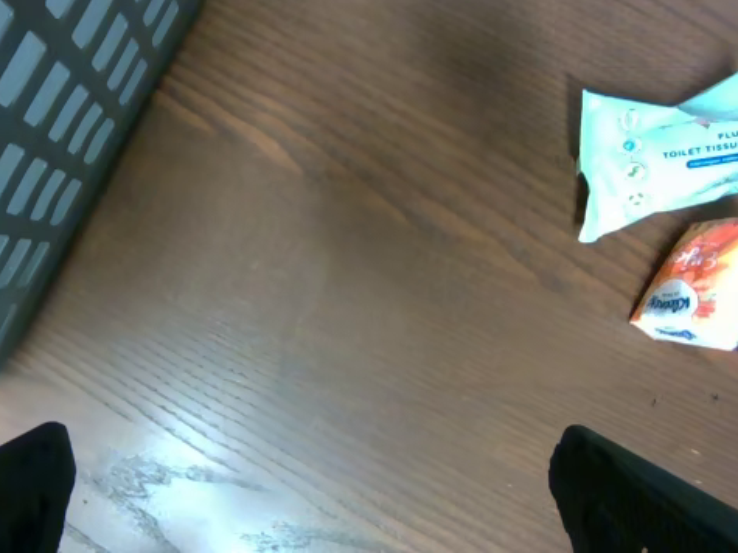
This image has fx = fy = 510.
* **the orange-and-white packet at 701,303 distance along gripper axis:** 16 cm
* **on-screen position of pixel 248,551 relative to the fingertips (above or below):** below
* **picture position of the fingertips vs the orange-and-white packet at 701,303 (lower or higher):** lower
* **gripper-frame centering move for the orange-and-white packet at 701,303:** right by 21 cm, down by 6 cm
